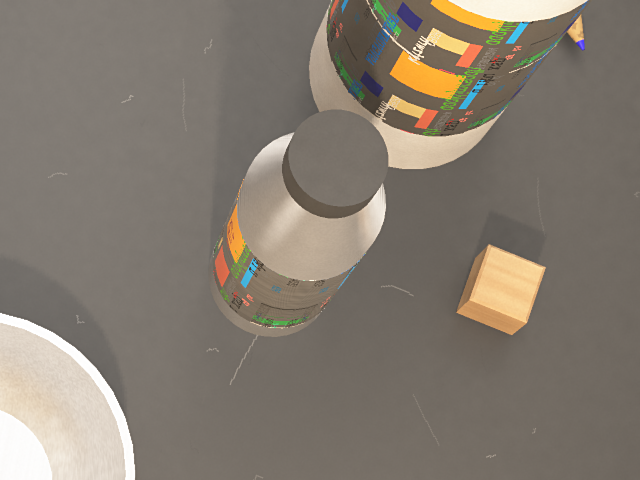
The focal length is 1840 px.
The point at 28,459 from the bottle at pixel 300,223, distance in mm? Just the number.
151
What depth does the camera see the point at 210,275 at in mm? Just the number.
668
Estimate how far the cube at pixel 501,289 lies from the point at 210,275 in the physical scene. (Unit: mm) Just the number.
106
